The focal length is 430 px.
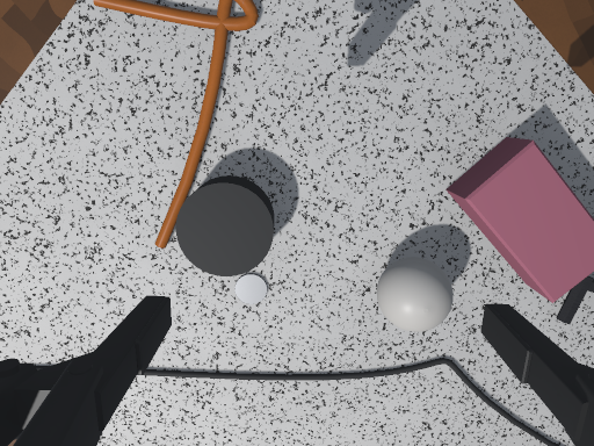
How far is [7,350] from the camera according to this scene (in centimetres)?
27.3

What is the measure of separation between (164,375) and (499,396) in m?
0.226

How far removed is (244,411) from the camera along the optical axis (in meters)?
0.290

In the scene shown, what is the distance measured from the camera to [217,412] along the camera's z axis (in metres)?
0.290

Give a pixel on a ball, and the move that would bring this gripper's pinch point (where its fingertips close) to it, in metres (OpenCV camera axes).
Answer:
(414, 294), offset (0.054, 0.011, 0.100)

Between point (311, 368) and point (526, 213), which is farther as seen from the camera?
point (311, 368)

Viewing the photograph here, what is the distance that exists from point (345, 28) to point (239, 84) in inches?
2.54

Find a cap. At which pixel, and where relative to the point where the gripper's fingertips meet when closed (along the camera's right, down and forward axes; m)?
(226, 225), offset (-0.047, -0.026, 0.102)

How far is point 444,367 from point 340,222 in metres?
0.124

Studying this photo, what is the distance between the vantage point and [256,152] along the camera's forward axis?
0.247 m

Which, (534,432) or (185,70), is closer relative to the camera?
(185,70)

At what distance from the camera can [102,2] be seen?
0.219 metres

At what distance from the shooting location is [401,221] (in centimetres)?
26.0

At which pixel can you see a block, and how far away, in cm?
(529, 216), 22.9 cm

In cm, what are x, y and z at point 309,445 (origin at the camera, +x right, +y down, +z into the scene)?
(0.9, 15.5, 29.9)

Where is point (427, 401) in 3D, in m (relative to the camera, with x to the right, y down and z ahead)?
(0.089, 0.122, 0.292)

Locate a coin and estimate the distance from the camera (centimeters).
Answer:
[251, 288], 26.5 centimeters

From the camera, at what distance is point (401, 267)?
0.783ft

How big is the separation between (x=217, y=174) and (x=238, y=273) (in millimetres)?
59

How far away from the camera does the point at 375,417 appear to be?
0.295 metres

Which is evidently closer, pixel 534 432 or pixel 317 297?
pixel 317 297
